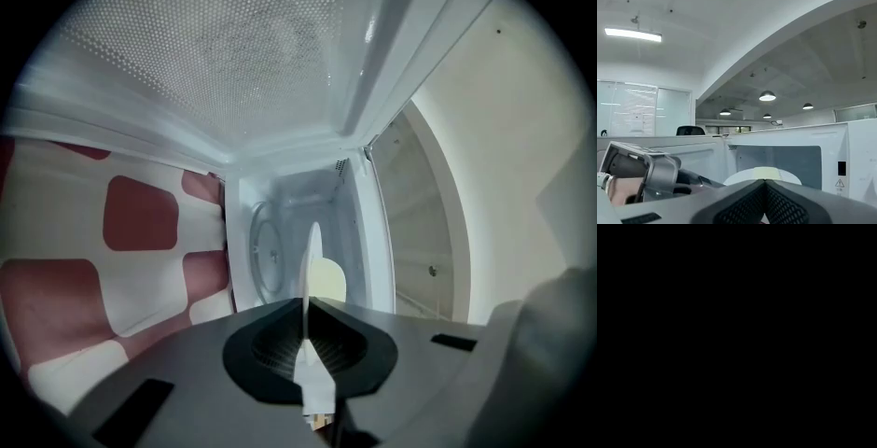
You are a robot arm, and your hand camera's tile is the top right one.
Q1. distance from camera to the microwave located at x=860, y=159? (in metres) Leave out the unit.
A1. 0.08

Q2. Distance of pixel x=770, y=75 from the lens? (in metres) Leave out the unit.
A2. 3.73

Q3. From this vantage point, how far off is pixel x=754, y=138? (in metres) Leave out the unit.
A3. 0.27

Q4. How much distance separates the camera from pixel x=837, y=38? (in metres) Leave out the unit.
A4. 1.85

Q5. Camera distance of pixel x=766, y=75? (in metres) Leave out the unit.
A5. 3.75

Q6. Could you work out the distance between the microwave located at x=860, y=159 and pixel x=817, y=201? (in metres) Leave out the unit.
A6. 0.09

Q7. What's farther from the viewpoint: pixel x=817, y=201 or pixel x=696, y=51?
A7. pixel x=696, y=51

